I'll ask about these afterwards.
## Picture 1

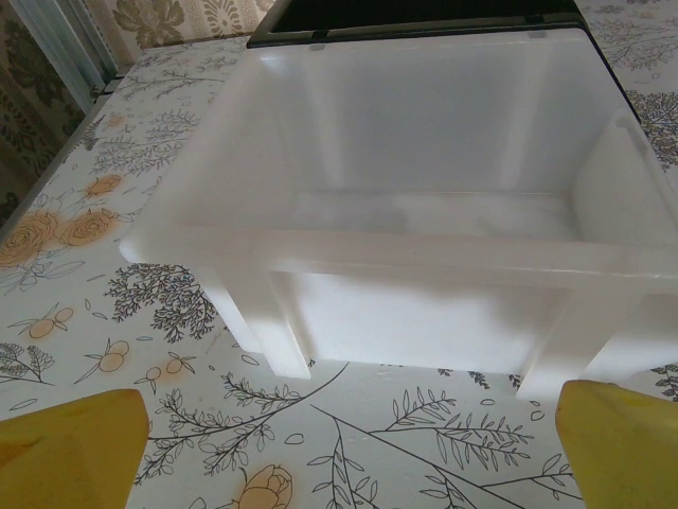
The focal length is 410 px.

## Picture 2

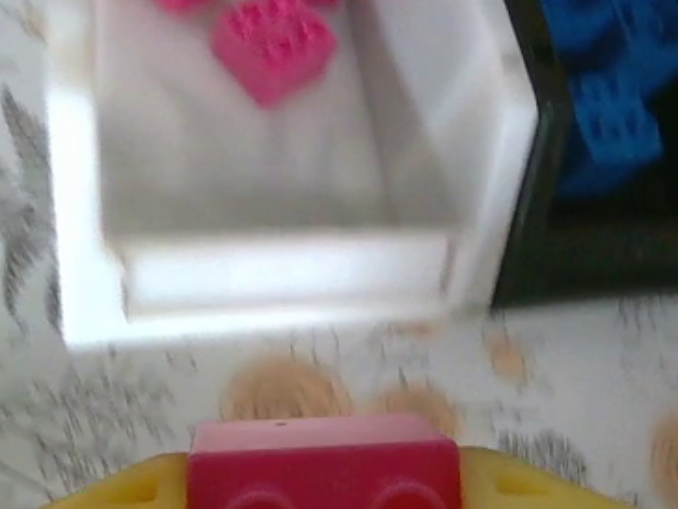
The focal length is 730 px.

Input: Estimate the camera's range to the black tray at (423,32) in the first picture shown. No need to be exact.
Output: 173 mm
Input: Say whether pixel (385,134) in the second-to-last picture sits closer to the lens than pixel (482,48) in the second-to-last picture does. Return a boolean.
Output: false
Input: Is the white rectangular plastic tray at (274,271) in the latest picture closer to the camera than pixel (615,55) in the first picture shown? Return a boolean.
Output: true
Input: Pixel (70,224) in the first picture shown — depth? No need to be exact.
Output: 245 mm
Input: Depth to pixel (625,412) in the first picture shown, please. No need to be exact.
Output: 73 mm
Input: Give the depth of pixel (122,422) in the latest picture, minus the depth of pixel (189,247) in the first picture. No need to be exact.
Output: 96 mm
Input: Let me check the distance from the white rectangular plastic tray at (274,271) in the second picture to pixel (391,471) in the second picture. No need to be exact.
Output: 116 mm
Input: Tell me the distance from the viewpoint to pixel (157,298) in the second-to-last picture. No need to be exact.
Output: 200 mm
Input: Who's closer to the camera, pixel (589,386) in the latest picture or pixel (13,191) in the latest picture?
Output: pixel (13,191) in the latest picture
